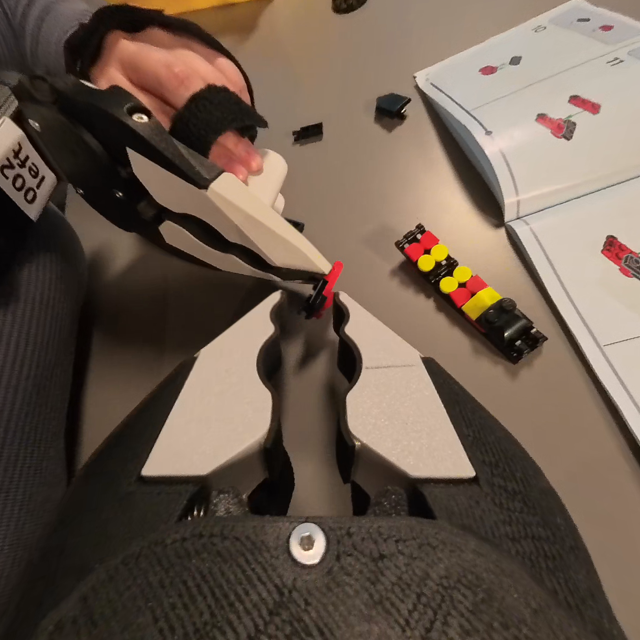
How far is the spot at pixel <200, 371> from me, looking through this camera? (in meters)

0.089

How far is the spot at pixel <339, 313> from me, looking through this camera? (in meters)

0.125

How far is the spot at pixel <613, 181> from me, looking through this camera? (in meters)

0.155

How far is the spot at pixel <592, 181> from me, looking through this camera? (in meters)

0.155

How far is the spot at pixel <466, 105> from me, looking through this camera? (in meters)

0.180

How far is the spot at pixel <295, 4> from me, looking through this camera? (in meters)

0.290

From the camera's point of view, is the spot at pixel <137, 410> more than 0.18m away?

no

